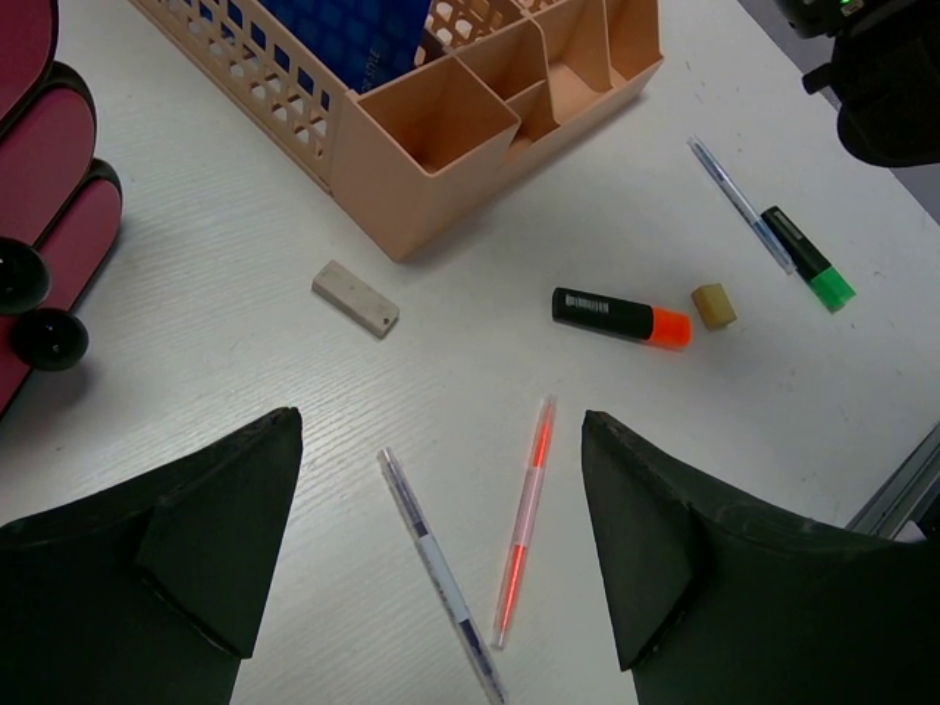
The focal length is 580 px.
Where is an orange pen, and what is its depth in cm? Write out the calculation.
Location: (547, 419)
Edge pixels: (497, 648), (552, 395)
Size in the image = √((552 − 497)² + (648 − 395)²) = 259 px
Real size ≈ 15.5 cm
Distance from the camera = focal length × real size / size in the image = 580 × 15.5 / 259 = 34.7 cm
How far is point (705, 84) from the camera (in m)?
0.585
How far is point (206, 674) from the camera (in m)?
0.096
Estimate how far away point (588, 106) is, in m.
0.450
